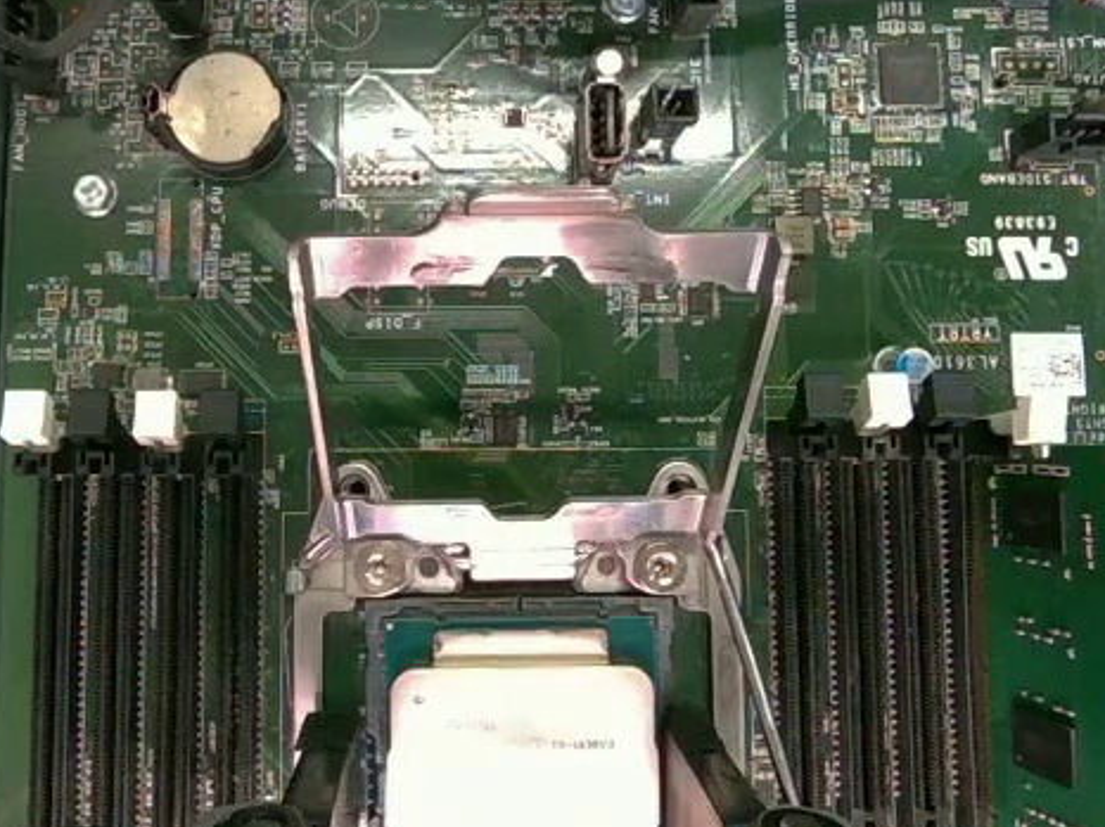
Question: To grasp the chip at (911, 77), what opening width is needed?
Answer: 12 mm

